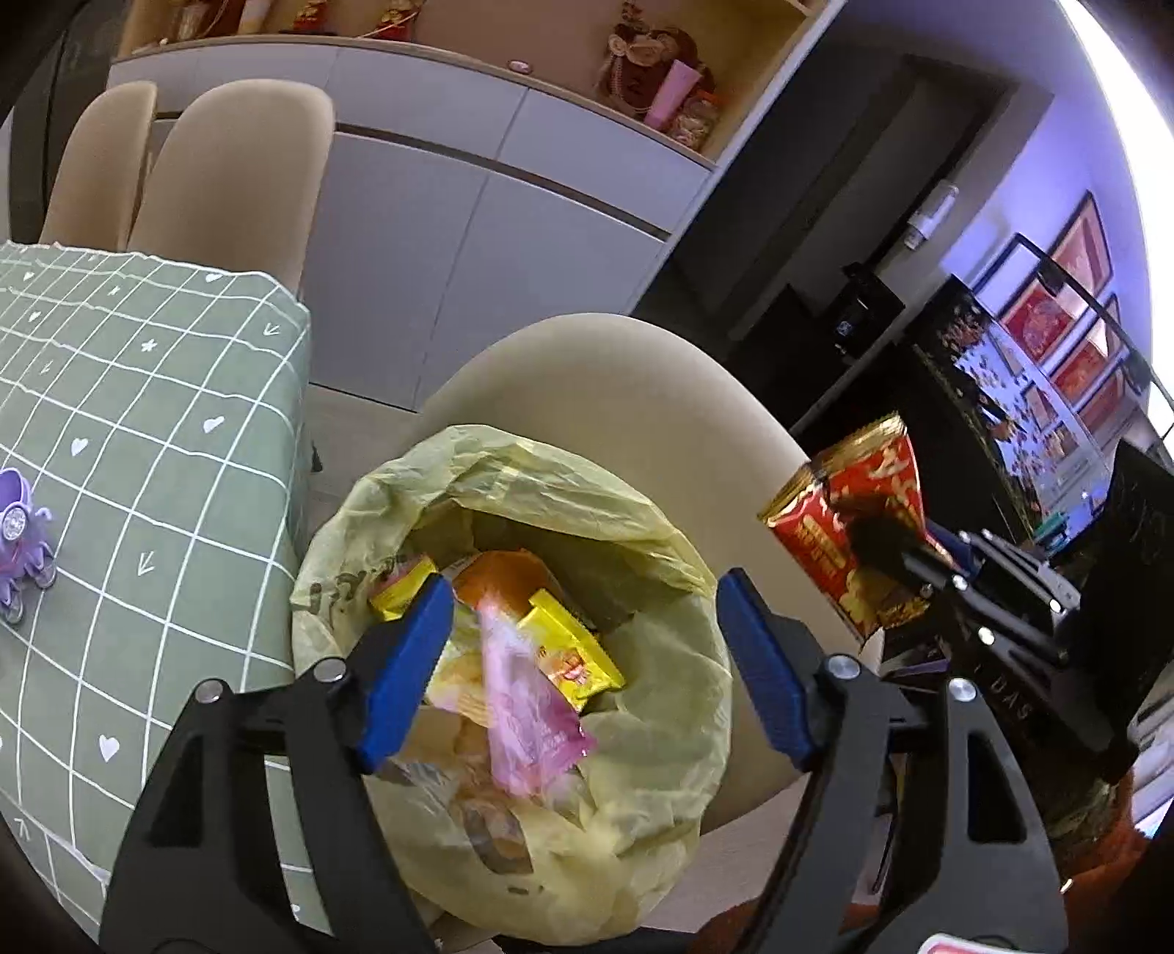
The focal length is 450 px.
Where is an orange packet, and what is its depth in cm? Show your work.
Pixel: (500, 573)
Edges: (484, 552), (522, 617)
Apparent span = sqrt((522 - 484)^2 + (617 - 552)^2) = 75 px
Real span ≈ 4.6 cm
Distance from the camera = focal length * real span / apparent span = 450 * 4.6 / 75 = 27.6 cm
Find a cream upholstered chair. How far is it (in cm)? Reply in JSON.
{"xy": [646, 382], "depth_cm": 28.2}
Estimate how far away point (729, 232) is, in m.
2.57
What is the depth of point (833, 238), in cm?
216.6
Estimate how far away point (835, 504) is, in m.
0.16
